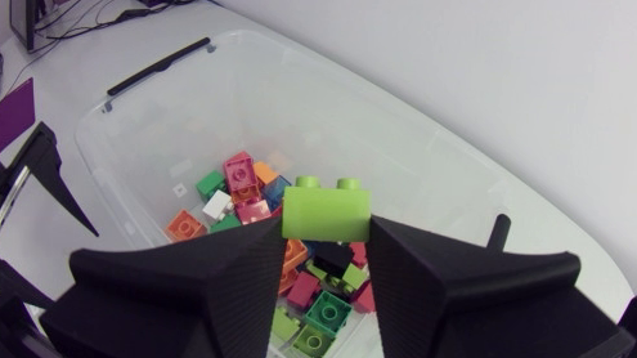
the lime brick max extent (m): 0.032
measured depth of the lime brick (m): 0.103
width of the lime brick (m): 0.020
